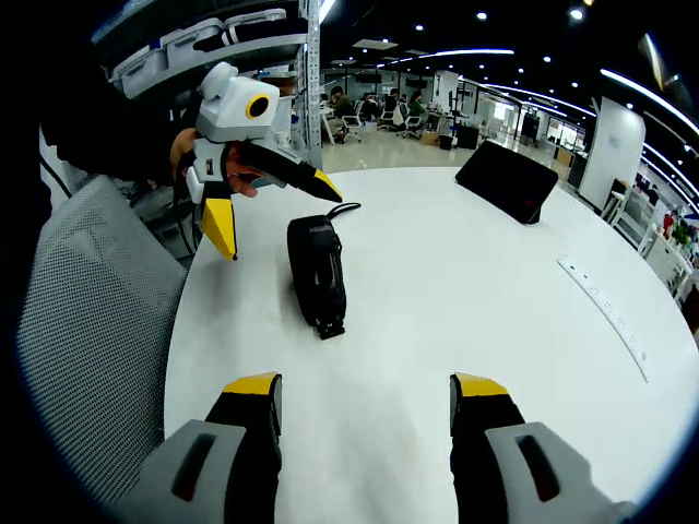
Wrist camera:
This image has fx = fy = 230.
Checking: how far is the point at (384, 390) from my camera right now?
Depth: 17.4 centimeters.
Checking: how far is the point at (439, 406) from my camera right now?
Depth: 15.9 centimeters.
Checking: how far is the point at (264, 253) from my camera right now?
Depth: 31.0 centimeters.
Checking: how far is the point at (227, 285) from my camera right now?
Depth: 26.3 centimeters.
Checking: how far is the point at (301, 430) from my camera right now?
Depth: 14.6 centimeters.
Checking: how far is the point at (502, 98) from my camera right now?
Depth: 380.4 centimeters.
